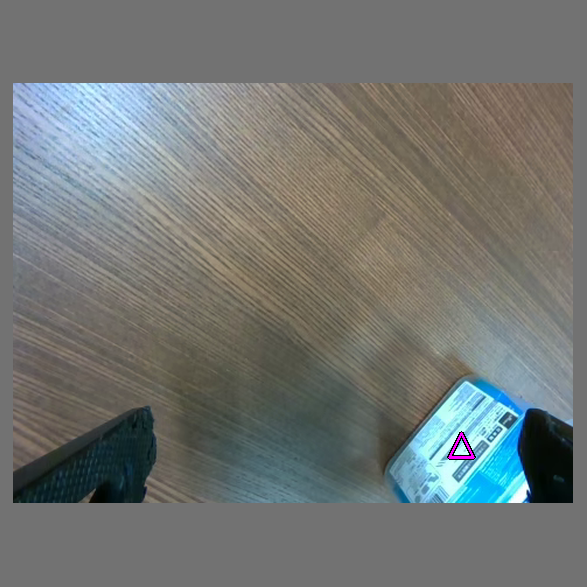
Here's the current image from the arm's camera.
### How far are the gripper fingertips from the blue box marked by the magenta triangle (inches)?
8.1 inches in a straight line.

